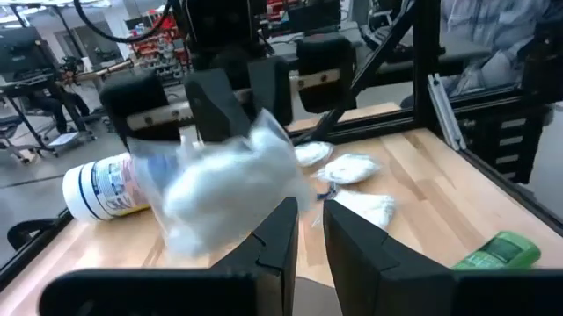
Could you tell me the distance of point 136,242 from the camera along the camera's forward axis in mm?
443

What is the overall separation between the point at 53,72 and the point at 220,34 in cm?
444.7

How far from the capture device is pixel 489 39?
1.095 m

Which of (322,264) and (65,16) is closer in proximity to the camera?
(322,264)

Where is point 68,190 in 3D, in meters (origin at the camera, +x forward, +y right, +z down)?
(0.460, -0.352, 0.048)

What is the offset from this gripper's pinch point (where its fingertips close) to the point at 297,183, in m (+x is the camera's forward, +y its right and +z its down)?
(0.056, -0.002, -0.006)

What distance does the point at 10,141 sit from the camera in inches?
137.61

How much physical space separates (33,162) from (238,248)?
181.55 inches

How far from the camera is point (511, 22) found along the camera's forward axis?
1042mm

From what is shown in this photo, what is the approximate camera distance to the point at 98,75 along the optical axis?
4010 millimetres

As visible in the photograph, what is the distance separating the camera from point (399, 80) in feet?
2.595

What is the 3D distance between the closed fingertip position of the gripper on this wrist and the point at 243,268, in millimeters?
54

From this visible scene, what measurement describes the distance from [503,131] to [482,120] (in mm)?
53

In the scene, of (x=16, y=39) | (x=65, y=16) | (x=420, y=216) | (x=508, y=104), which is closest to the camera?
(x=420, y=216)

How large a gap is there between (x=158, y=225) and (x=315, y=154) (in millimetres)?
295

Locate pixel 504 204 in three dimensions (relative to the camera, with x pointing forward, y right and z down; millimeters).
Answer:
(357, 279, 56)

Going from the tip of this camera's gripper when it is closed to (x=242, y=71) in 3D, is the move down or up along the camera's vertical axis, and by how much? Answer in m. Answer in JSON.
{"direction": "up", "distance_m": 0.087}

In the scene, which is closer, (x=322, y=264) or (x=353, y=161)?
(x=322, y=264)

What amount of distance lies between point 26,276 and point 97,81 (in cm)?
445.9

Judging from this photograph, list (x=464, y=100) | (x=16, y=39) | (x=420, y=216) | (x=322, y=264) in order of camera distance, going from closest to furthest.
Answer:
(x=322, y=264)
(x=420, y=216)
(x=464, y=100)
(x=16, y=39)

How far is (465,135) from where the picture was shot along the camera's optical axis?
579mm

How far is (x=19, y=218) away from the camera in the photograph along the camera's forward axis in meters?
2.378

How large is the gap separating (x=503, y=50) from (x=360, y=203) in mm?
1076

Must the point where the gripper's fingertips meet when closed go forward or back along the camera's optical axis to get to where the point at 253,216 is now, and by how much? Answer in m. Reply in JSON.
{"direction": "forward", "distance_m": 0.047}

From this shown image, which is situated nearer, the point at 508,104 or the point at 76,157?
the point at 508,104

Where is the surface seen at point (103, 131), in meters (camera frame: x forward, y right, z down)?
(4.081, -2.609, -0.425)

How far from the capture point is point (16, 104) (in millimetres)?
3370
